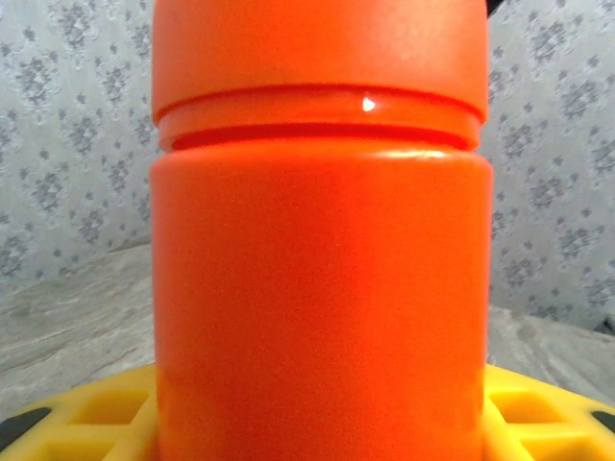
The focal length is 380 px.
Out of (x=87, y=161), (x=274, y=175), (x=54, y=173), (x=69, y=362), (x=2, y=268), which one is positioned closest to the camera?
(x=274, y=175)

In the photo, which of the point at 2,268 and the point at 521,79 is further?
the point at 521,79

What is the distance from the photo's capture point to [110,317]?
406 mm

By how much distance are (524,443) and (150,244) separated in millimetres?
608

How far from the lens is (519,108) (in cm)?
52.2

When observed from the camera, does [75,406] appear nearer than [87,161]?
Yes

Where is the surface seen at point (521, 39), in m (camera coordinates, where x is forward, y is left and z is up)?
(0.499, -0.280, 0.256)

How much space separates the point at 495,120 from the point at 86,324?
1.898 feet

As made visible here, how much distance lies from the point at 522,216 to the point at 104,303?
0.577m

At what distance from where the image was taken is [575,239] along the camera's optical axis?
1.799 ft

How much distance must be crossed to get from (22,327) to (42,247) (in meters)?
0.135

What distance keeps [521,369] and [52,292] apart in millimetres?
541

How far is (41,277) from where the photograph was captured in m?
0.478

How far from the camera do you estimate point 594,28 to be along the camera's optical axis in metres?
0.474

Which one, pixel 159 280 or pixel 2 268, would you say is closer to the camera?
pixel 159 280

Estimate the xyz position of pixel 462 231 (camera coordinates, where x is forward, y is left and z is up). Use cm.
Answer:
(5.0, -2.0, 0.0)

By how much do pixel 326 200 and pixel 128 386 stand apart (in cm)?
5.5

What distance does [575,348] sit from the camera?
466 mm

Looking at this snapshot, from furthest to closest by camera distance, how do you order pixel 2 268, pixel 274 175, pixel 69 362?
pixel 2 268, pixel 69 362, pixel 274 175

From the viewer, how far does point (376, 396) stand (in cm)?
4.8

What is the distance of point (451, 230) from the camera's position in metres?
0.049

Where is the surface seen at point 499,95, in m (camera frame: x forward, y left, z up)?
(0.525, -0.262, 0.190)

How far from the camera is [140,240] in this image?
600 mm
